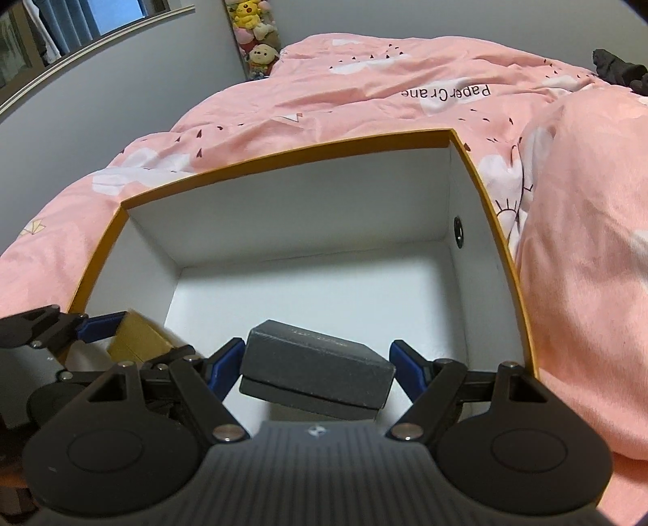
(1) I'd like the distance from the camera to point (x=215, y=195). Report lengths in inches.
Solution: It's about 9.1 in away.
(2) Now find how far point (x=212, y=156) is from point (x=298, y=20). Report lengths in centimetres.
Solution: Straight line: 165.6 cm.
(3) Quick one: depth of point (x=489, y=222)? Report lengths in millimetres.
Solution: 139 mm or so.
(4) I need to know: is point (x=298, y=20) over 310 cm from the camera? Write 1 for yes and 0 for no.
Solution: 0
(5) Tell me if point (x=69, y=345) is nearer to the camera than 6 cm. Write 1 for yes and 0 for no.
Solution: 0
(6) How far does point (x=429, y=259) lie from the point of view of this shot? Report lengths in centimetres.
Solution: About 25.6 cm.
